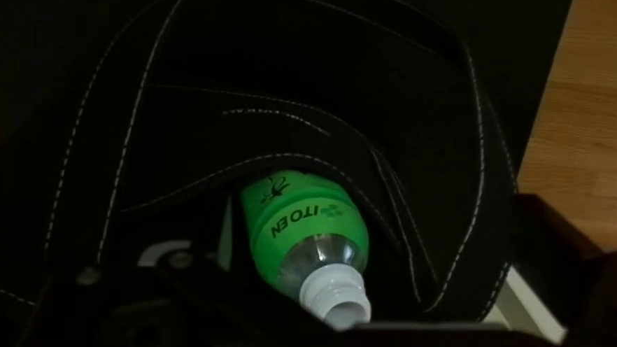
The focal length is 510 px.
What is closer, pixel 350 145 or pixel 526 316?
pixel 350 145

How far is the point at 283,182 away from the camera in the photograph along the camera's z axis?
0.938 ft

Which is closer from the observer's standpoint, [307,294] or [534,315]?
[307,294]

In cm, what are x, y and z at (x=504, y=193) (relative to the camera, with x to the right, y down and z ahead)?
(10.6, 1.1, 28.9)

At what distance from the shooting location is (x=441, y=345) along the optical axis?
9.5 cm

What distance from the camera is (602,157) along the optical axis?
1053 mm

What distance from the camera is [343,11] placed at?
1.488ft

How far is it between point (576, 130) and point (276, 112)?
0.84m

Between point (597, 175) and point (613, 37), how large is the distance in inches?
10.81

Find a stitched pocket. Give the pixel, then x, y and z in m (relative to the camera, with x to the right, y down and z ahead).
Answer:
[238, 137], at (-0.045, -0.023, 0.325)

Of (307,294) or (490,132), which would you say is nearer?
(307,294)

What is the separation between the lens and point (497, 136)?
1.020 feet

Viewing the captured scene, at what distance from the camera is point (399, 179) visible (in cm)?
51.8

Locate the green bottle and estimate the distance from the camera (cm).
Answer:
[308, 238], 25.2 cm

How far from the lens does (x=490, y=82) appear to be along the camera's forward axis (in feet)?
1.68

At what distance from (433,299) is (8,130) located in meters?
0.45

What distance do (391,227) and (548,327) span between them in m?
0.43

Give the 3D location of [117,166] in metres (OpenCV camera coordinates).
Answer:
(-0.092, -0.003, 0.242)

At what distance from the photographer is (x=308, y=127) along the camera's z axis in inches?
14.65
